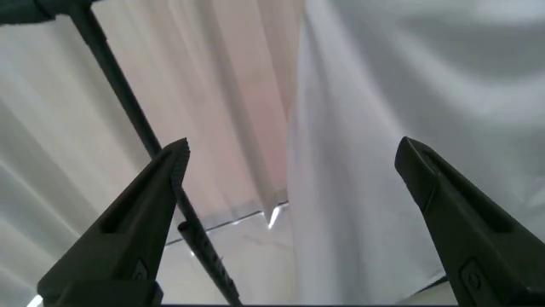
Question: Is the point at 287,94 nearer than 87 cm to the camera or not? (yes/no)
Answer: No.

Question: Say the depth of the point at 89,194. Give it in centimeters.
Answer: Approximately 123.4 cm.

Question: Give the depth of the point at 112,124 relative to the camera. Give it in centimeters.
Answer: Approximately 103.9 cm.

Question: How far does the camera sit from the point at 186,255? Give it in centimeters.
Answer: Approximately 138.2 cm.

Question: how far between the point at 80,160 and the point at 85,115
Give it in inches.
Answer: Approximately 9.1 in.

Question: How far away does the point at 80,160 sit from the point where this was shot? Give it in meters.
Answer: Approximately 1.138 m.

